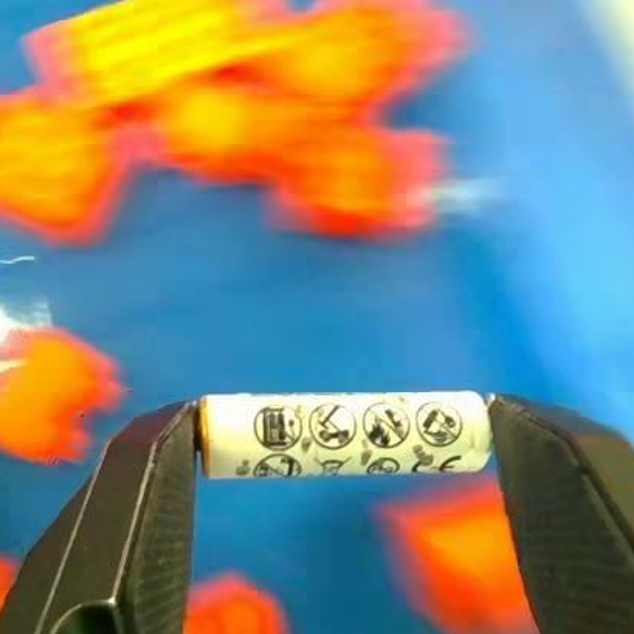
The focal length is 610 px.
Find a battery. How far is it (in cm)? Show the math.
Pixel: (273, 436)
Endpoints: (202, 436), (490, 433)
Size in pixels = √((490 − 202)² + (436 − 433)²) = 288 px
True size ≈ 4.7 cm
Depth = focal length × true size ÷ size in pixels = 610 × 4.7 ÷ 288 = 10.0 cm
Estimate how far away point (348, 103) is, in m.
0.170
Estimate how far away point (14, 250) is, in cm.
16.7
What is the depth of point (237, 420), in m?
0.097
